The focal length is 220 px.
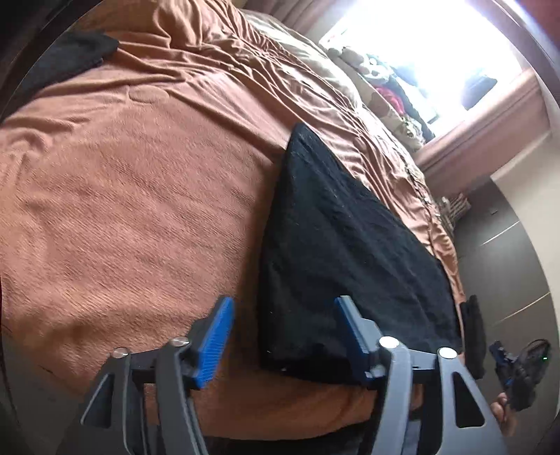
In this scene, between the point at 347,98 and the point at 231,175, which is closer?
the point at 231,175

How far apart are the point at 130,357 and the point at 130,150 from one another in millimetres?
167

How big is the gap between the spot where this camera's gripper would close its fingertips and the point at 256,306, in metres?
0.033

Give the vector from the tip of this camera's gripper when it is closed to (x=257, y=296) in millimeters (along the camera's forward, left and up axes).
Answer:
(15, 17, -4)

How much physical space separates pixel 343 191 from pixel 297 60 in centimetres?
79.3

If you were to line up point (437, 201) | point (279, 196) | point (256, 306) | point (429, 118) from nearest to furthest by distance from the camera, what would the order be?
point (256, 306)
point (279, 196)
point (437, 201)
point (429, 118)

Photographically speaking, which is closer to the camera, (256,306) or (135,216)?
(135,216)

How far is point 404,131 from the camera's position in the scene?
142.9 cm

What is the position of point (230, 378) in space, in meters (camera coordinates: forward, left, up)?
(0.115, 0.033, -0.088)

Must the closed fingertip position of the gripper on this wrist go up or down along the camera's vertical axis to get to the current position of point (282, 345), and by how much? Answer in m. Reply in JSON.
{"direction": "down", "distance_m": 0.030}

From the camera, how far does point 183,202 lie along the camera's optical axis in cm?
15.7

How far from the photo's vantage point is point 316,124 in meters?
0.453

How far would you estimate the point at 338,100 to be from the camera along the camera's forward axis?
0.742 metres

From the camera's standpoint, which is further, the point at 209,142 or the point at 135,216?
the point at 209,142

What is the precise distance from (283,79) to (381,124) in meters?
1.139

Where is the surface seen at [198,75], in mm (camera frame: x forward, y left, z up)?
(271, 145, 288)

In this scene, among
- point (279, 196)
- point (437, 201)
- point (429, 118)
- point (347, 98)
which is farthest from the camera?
point (429, 118)

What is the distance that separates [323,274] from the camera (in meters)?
0.174

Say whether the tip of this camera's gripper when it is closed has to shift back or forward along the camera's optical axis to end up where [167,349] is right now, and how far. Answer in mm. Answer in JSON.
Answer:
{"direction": "back", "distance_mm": 65}

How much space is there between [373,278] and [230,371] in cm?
17.5

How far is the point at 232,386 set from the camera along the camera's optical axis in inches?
4.44

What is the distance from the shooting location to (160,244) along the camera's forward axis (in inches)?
5.04

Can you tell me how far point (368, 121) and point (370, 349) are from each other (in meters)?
1.201

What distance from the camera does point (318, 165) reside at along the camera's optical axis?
10.24 inches

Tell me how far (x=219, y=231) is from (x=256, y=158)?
122 mm

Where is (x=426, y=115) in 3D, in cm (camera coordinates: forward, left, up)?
(172.8, -164.9, 143.8)

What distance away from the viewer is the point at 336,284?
177mm
